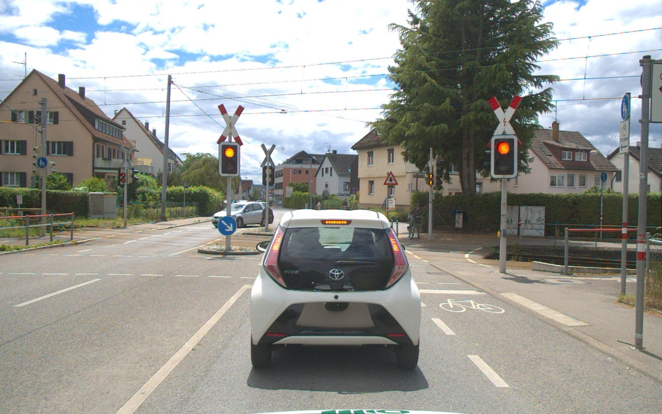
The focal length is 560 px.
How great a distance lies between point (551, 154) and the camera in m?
59.6

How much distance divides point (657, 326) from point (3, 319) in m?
8.50

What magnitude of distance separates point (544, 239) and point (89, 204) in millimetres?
25533

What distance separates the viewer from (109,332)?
21.7 ft

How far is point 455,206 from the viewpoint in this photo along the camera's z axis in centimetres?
3384

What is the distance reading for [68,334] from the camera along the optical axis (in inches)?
257

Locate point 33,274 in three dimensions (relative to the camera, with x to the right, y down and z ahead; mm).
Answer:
(-6507, 1444, 11981)

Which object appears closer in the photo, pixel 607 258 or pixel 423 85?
pixel 607 258

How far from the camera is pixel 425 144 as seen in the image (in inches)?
1140

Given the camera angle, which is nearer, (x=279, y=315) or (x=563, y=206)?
(x=279, y=315)

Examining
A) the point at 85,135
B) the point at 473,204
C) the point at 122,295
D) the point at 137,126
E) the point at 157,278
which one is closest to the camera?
the point at 122,295

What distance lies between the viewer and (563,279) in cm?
1225

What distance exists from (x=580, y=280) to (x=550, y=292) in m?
2.34

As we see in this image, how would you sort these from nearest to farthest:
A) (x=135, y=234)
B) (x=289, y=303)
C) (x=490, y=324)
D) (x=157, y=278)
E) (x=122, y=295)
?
1. (x=289, y=303)
2. (x=490, y=324)
3. (x=122, y=295)
4. (x=157, y=278)
5. (x=135, y=234)

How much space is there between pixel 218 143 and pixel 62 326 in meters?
10.4

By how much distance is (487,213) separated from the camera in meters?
27.7

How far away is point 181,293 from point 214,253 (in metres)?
7.09

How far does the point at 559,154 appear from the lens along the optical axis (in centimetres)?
5957

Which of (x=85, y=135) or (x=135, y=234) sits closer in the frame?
(x=135, y=234)

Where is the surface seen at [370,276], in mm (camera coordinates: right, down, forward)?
(307, 629, 5026)

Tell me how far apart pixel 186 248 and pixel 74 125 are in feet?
132

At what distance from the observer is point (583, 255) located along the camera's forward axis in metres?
22.2

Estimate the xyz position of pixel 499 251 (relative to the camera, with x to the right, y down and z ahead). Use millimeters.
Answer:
(6687, 1879, 22813)
